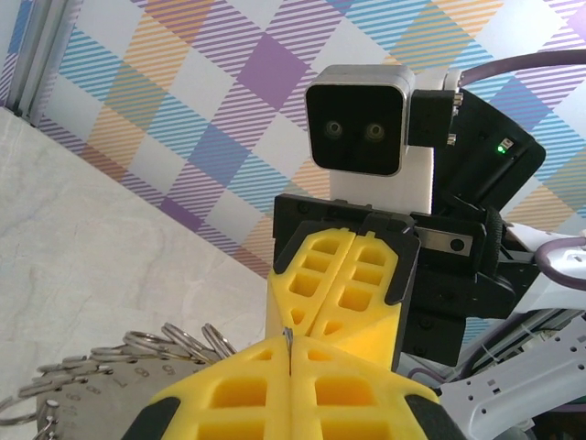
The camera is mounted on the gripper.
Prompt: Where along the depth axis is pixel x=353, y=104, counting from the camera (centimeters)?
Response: 14.6cm.

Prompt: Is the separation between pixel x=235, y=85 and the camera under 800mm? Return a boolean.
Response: True

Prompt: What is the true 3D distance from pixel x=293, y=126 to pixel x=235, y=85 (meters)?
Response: 0.119m.

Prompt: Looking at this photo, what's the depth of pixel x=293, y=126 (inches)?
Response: 24.6in.

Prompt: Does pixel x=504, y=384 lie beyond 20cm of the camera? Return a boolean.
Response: True

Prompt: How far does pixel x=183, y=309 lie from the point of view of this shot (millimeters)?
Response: 505mm.

